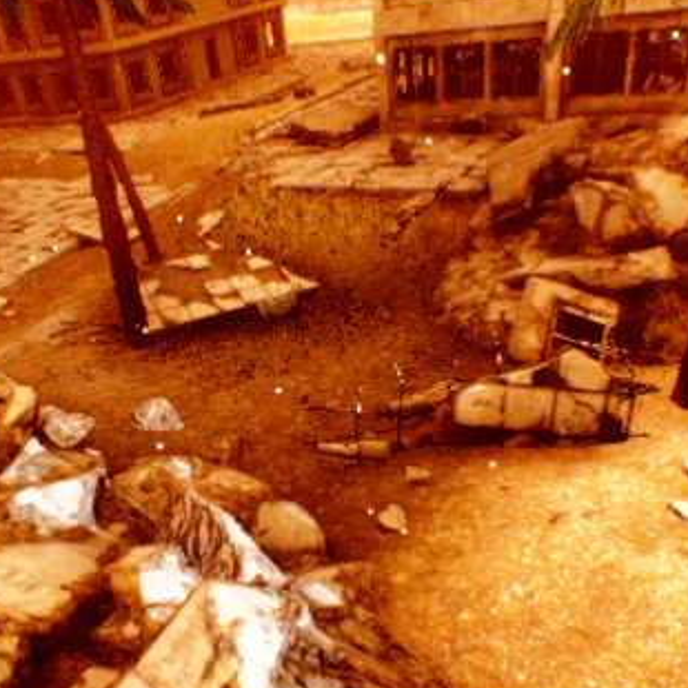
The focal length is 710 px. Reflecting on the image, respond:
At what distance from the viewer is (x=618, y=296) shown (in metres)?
11.7

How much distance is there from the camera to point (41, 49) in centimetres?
3501

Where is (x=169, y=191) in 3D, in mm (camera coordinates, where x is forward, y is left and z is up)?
(23375, 5874, 4950)

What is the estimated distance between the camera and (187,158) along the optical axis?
25.6m

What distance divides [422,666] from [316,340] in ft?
24.5

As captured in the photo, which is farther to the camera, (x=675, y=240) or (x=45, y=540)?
(x=675, y=240)

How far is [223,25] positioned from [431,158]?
25.4m

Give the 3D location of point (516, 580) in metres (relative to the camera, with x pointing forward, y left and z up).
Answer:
(7.00, -1.63, -2.32)

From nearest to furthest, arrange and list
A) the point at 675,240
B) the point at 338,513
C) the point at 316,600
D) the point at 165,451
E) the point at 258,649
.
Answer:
the point at 258,649, the point at 316,600, the point at 338,513, the point at 165,451, the point at 675,240

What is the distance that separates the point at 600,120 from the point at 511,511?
15.5 m

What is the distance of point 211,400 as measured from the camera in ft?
36.5

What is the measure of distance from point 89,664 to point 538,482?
16.9ft

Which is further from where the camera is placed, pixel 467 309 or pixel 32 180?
pixel 32 180

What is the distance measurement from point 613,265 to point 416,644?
726 centimetres

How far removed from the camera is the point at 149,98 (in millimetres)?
35657

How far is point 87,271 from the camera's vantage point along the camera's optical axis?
58.3 feet

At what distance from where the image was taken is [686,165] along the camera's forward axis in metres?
13.9

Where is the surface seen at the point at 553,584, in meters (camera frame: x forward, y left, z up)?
(6.90, -1.95, -2.32)

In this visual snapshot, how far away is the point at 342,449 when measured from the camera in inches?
363

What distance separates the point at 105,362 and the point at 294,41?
48.2m

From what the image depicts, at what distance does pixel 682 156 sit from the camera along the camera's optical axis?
14329 millimetres

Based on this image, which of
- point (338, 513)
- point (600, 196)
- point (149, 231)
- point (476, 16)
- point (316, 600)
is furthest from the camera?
point (476, 16)

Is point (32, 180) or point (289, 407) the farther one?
point (32, 180)
